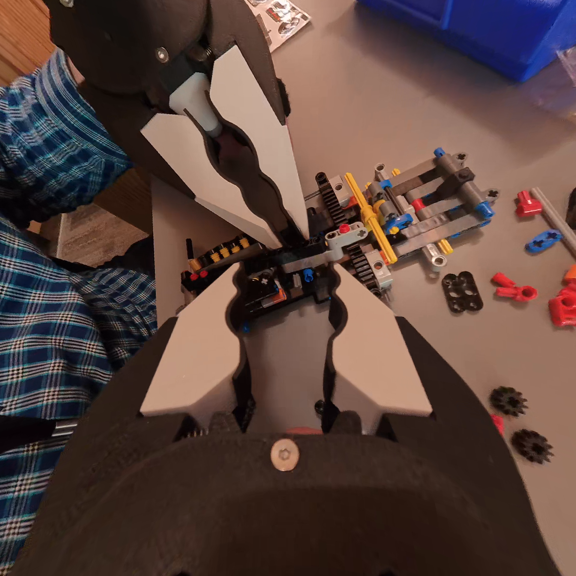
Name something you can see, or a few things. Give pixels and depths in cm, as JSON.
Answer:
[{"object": "printed sheet", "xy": [280, 18], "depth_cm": 26.5}, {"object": "blue bin", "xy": [498, 37], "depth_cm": 14.2}]

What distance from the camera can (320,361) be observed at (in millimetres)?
157

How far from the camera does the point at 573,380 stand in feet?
0.38

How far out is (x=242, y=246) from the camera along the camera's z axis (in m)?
0.17

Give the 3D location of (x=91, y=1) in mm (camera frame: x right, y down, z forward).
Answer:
(-87, -127, 107)

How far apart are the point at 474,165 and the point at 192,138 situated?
17.6cm

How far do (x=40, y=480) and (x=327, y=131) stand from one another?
314 millimetres

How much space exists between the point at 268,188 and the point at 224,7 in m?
0.11

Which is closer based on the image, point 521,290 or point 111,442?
point 111,442

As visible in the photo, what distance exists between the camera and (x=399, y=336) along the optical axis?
83mm

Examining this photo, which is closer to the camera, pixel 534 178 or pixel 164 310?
pixel 534 178

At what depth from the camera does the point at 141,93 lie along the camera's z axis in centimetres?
12.2

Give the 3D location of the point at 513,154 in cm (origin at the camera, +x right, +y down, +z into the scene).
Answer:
(14.3, -8.5, 15.3)

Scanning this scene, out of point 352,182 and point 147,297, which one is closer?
point 352,182

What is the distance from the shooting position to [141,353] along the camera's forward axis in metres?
0.08

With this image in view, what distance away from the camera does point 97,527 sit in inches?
1.58

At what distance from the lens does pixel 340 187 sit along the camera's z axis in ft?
0.57

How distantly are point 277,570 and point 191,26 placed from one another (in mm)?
184
